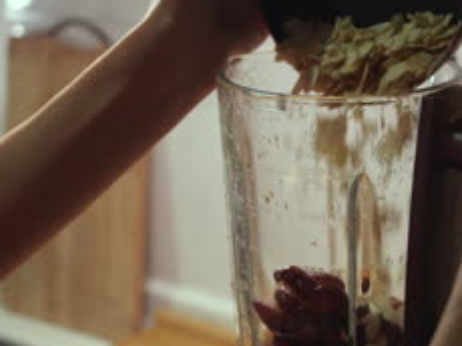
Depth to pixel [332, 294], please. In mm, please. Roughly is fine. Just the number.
949

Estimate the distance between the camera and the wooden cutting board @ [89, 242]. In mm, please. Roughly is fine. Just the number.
1612

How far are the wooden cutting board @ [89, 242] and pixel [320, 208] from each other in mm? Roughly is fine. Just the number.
675

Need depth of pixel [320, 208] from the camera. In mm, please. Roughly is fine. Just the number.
985

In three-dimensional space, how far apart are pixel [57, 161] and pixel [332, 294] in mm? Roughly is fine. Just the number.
205

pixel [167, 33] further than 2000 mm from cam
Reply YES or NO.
NO

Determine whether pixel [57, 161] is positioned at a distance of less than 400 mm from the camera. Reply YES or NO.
NO

